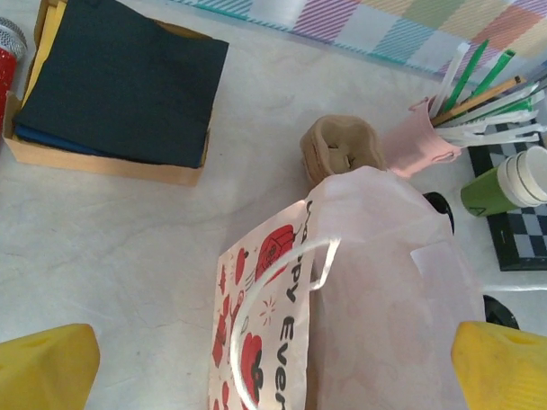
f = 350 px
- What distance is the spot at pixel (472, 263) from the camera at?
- 24.2 in.
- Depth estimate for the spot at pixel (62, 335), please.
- 3.1 in.
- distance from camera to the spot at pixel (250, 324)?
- 10.2 in.
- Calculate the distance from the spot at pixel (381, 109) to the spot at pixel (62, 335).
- 26.1 in.
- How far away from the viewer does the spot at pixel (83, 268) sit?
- 15.4 in.
